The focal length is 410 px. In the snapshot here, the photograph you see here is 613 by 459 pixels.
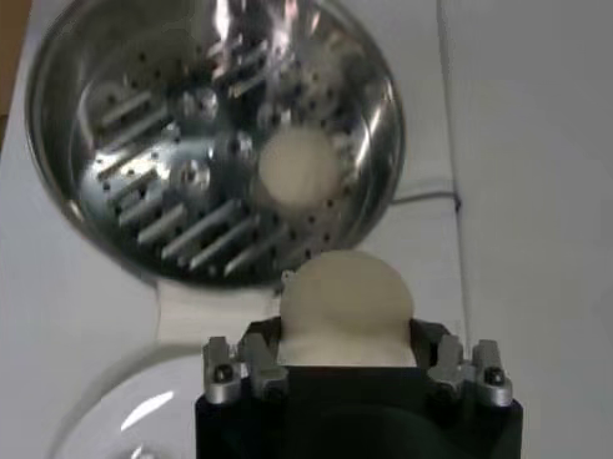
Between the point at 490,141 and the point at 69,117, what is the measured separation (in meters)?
0.489

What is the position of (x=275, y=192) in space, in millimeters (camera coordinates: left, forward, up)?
(28, 378, 34)

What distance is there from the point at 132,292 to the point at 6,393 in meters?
0.157

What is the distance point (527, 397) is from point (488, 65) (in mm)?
431

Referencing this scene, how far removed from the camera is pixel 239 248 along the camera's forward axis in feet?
1.246

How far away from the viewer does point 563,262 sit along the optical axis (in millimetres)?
404

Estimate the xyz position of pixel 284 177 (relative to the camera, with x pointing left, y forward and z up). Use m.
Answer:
(0.020, 0.366, 0.046)

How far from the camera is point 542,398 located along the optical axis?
0.420 meters

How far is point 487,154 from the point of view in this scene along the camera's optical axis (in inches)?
21.39

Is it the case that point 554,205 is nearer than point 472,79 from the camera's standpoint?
Yes

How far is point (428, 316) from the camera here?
1.802ft

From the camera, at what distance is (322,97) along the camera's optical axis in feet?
1.408

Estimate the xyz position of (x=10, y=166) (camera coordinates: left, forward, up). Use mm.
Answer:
(353, 501, 75)

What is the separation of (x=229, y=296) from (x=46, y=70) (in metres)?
0.221

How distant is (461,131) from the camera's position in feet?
2.017

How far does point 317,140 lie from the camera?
370 millimetres

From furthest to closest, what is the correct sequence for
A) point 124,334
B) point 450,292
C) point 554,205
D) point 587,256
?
1. point 450,292
2. point 124,334
3. point 554,205
4. point 587,256

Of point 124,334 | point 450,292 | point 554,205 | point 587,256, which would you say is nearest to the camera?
point 587,256

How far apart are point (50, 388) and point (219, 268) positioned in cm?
25.3

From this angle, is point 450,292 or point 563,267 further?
point 450,292

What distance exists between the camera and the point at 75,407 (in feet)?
1.479

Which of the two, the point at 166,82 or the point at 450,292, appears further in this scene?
the point at 450,292

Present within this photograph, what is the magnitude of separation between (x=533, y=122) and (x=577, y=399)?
0.300 m
